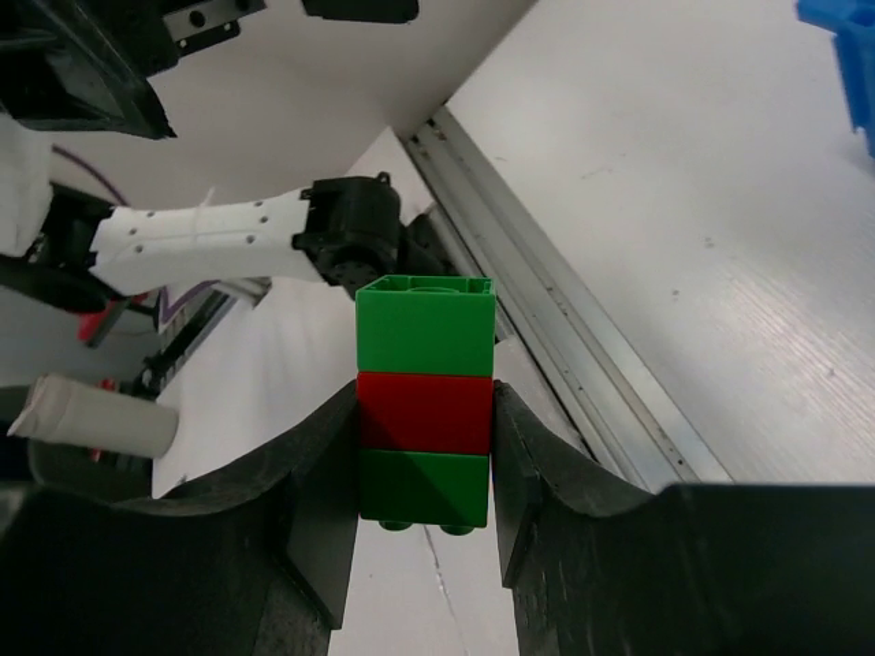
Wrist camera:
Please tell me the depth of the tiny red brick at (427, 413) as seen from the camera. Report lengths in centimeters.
about 12.4 cm
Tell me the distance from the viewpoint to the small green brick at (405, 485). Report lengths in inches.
about 5.0 in
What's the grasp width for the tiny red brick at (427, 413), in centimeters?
about 1.8 cm
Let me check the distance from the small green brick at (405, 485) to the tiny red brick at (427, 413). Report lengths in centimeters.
about 1.8 cm
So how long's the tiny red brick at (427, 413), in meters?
about 0.030 m
